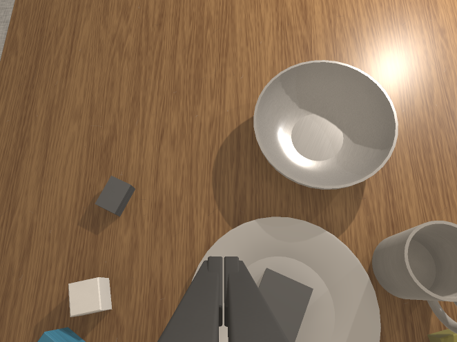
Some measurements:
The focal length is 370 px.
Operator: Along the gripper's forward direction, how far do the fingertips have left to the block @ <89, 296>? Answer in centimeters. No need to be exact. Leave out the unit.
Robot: 21
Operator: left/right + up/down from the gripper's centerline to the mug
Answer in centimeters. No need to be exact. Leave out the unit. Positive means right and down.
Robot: 24, 15
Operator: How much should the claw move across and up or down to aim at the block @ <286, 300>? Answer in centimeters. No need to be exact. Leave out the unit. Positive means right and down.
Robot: 7, 17
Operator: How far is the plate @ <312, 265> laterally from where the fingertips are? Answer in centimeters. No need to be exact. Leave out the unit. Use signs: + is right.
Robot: 11
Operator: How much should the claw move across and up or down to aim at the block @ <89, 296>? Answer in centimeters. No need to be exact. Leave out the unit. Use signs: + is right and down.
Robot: -15, 17
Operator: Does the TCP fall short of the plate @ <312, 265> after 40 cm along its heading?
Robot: No
